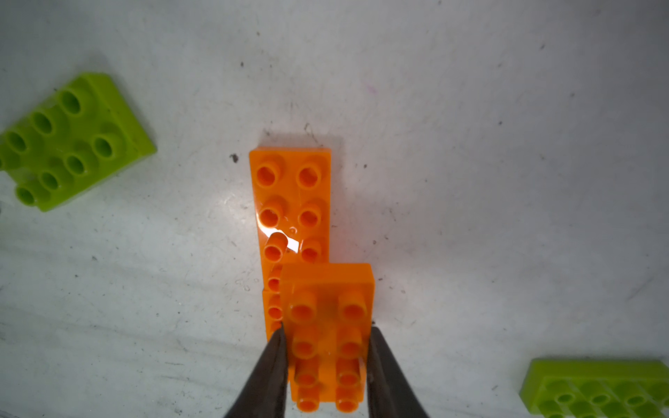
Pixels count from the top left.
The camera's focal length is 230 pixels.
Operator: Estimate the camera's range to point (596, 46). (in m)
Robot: 0.080
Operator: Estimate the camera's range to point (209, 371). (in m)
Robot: 0.156
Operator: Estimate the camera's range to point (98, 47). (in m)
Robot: 0.090
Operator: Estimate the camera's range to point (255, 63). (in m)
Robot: 0.088
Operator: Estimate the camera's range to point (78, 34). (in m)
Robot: 0.089
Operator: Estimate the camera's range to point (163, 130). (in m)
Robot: 0.100
